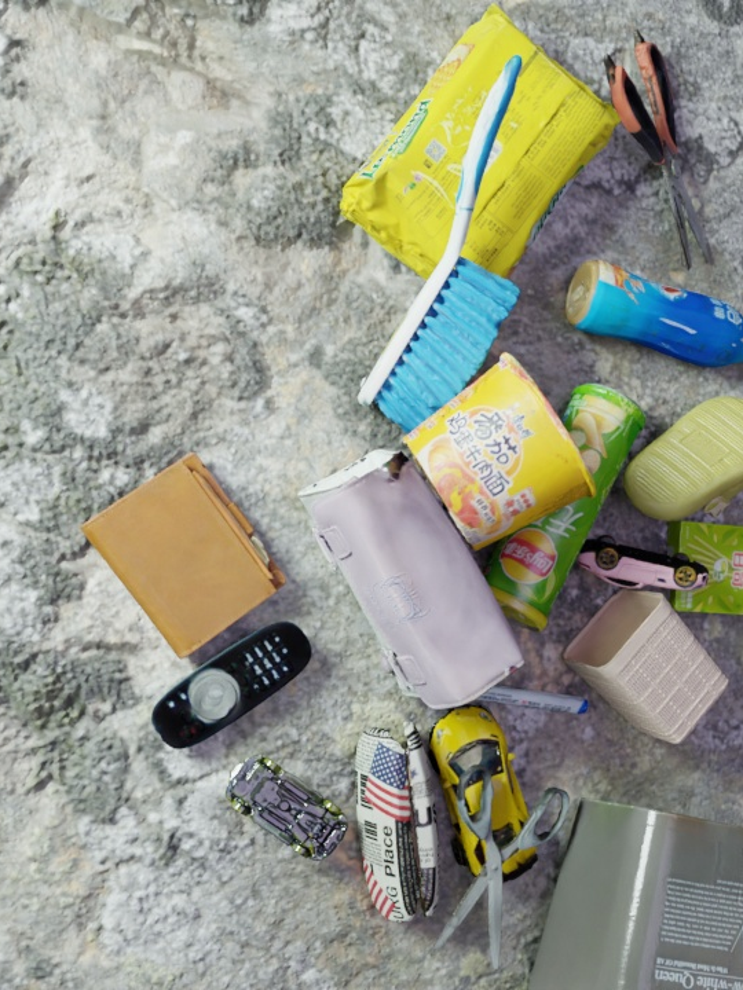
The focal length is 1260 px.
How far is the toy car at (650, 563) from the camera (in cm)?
113.5
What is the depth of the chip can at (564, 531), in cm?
110.8
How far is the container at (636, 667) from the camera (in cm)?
113.1
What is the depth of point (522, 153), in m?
1.056
